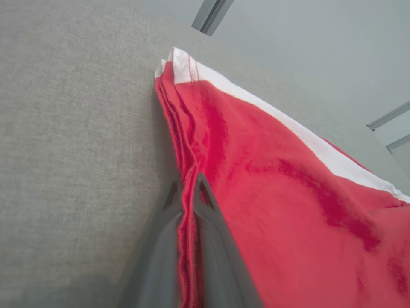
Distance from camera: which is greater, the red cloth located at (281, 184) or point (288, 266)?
the red cloth located at (281, 184)
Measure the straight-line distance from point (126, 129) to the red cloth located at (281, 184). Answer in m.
0.102 m
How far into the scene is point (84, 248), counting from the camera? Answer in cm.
8.1 cm
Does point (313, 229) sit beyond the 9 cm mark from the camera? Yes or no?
yes
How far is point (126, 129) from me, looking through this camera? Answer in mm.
118 mm
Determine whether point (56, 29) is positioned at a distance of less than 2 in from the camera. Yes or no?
no
